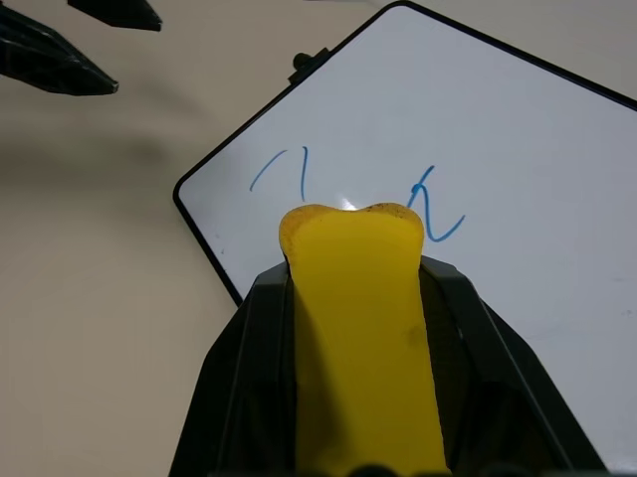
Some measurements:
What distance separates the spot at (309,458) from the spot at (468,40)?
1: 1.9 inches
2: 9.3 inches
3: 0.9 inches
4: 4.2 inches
2: 9.3 inches

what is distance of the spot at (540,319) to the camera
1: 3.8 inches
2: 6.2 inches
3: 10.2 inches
2: 6.2 inches

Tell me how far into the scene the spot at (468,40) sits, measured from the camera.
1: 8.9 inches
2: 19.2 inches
1: 8.9 inches

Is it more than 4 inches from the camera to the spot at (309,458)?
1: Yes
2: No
2: No

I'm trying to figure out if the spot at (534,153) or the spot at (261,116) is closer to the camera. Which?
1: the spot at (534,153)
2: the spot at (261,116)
1: the spot at (534,153)

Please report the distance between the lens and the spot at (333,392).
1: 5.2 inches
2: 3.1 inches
2: 3.1 inches

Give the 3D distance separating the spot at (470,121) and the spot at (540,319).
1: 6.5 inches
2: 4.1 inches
2: 4.1 inches

